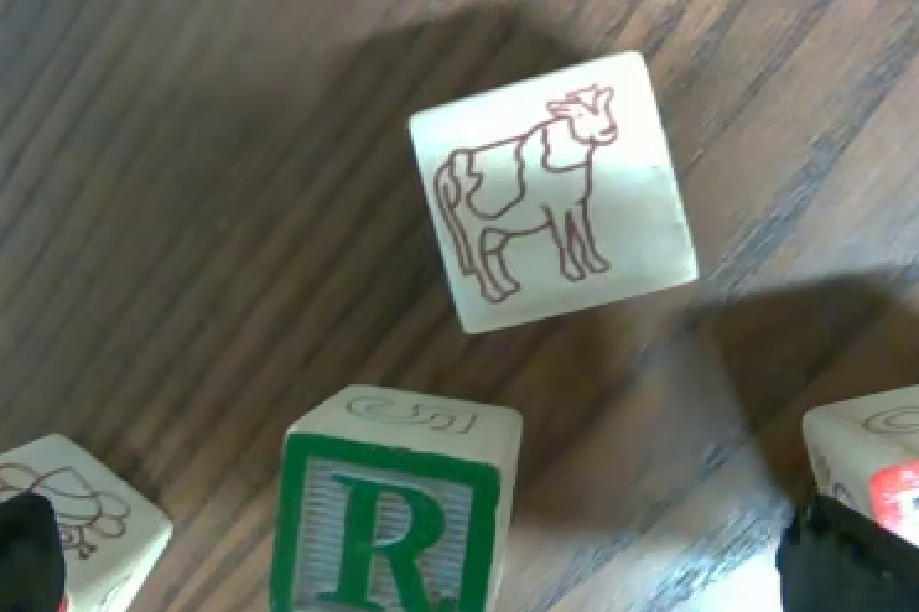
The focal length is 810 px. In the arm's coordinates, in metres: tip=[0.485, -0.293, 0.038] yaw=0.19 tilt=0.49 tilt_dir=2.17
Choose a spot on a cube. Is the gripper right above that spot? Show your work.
Cube: pixel (397, 472)
Where the gripper would land: (420, 517)
Offset right in the picture ≈ -0.003 m
Offset up in the picture ≈ 0.006 m
Picture right, in the arm's axes = (cos(yaw), sin(yaw)) = (cos(0.19), sin(0.19)) = (0.982, 0.189)
Picture up, in the arm's axes = (-sin(yaw), cos(yaw)) = (-0.189, 0.982)
Move = offset right * picture right + offset up * picture up = -0.003 * (0.982, 0.189) + 0.006 * (-0.189, 0.982) = (-0.004, 0.005) m
Target = tip + move = (0.485, -0.293) + (-0.004, 0.005) = (0.481, -0.288) m
Length of the move = sqrt((-0.004)^2 + 0.005^2) = 0.006 m
Lined up (within 0.02 m)? 0.006 < 0.02, so yes
